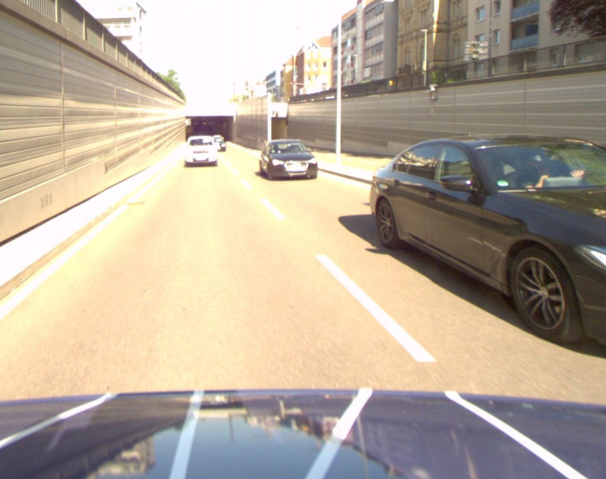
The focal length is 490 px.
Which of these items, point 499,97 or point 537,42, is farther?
point 537,42

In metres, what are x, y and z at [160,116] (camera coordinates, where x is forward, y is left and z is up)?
(29.54, 9.10, 7.67)

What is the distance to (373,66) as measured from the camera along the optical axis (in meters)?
78.6

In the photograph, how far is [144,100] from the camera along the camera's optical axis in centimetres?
2133

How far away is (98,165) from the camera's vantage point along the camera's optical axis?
11.8m

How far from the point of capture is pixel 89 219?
9.25 m

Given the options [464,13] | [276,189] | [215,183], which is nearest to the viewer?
[276,189]

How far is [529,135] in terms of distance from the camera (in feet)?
76.5

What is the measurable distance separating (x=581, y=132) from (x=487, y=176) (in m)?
16.2

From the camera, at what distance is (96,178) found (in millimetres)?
11595

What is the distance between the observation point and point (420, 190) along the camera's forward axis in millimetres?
5789

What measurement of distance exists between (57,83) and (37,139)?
155 cm

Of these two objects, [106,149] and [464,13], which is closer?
[106,149]

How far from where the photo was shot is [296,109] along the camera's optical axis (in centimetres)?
7477

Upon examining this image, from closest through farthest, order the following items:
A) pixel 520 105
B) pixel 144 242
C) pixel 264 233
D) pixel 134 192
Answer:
pixel 144 242 < pixel 264 233 < pixel 134 192 < pixel 520 105

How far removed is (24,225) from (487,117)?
2417 centimetres

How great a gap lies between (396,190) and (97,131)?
28.0 feet

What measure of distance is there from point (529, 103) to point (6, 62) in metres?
22.2

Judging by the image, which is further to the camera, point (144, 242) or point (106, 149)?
point (106, 149)

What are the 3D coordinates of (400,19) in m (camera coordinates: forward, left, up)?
(72.36, -13.85, 32.39)

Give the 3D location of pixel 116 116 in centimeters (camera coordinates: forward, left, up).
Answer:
(1427, 588, 379)

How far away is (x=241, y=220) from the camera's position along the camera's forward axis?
10.1 m

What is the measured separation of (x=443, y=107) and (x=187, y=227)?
2478 cm
